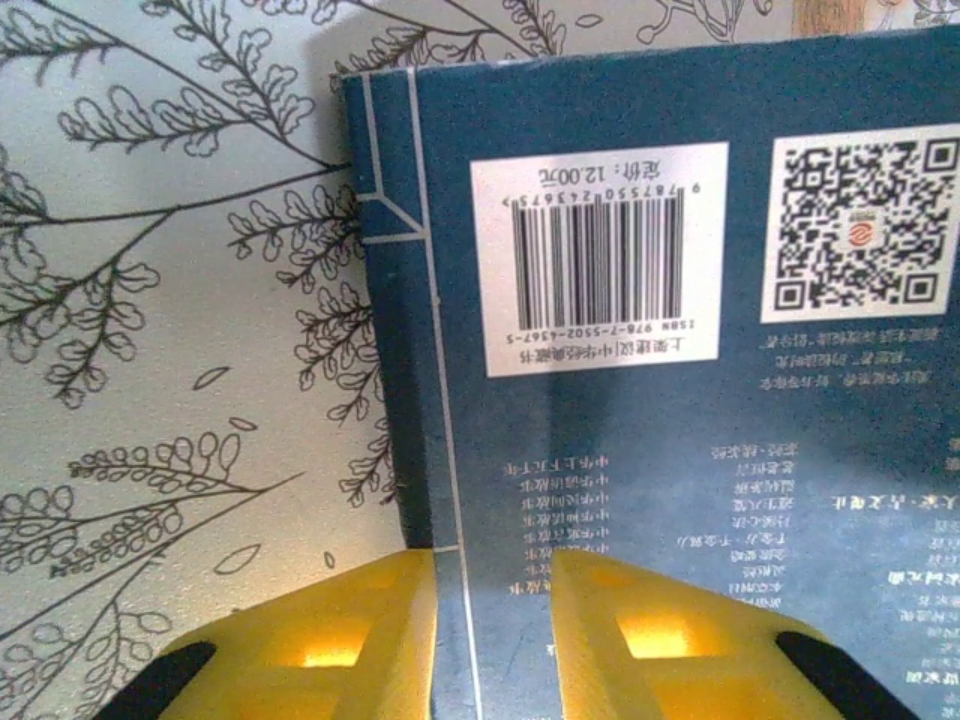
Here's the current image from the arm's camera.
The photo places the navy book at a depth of eight centimetres.
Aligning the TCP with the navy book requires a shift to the right.
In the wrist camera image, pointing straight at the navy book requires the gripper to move up.
